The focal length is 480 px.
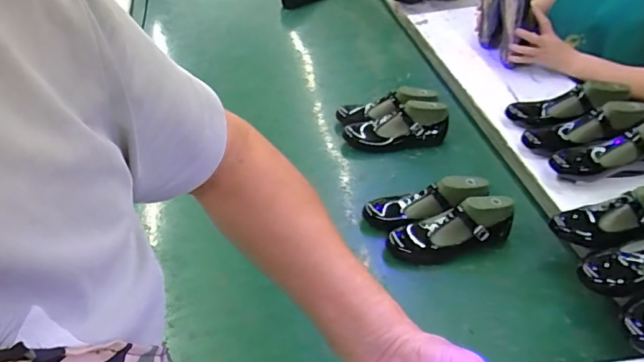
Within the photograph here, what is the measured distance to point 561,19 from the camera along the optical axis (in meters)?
1.34

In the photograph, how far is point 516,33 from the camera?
119.9cm

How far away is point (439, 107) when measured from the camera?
1102 millimetres

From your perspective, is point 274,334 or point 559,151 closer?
point 274,334

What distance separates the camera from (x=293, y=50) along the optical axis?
1.68 meters

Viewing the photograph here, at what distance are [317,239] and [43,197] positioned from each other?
0.25m

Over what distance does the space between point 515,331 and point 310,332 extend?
0.33 meters

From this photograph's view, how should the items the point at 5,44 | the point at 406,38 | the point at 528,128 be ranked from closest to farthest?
the point at 5,44, the point at 528,128, the point at 406,38

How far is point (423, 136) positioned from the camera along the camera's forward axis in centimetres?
109.7

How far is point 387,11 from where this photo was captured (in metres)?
1.70

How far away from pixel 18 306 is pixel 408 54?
4.827 ft

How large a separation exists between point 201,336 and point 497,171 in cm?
70.4

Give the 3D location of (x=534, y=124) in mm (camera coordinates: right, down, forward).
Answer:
(442, -116, 1081)

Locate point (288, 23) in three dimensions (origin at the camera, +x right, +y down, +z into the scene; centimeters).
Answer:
(-12.6, -54.8, 170.2)

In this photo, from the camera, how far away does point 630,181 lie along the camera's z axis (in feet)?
3.19

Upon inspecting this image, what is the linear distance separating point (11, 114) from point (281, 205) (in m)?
0.24

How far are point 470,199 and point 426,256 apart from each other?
0.413 feet

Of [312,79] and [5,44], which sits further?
[312,79]

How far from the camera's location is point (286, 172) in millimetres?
418

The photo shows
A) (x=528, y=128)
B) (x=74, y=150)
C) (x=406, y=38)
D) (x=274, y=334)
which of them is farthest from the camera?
(x=406, y=38)

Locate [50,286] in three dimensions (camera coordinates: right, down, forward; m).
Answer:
(-0.113, 0.044, 0.184)

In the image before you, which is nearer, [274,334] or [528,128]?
[274,334]

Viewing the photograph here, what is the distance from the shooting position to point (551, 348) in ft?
2.51
